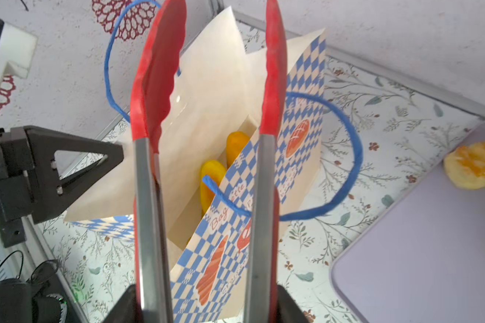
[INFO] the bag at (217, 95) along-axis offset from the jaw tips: 26 centimeters
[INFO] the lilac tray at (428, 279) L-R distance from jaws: right by 31 centimeters
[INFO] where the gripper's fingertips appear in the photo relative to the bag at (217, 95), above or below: below
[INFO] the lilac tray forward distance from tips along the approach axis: 17 centimeters
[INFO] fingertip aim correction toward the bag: right by 2 centimeters and up by 1 centimeter
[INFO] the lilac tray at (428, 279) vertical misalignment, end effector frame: down by 21 centimeters
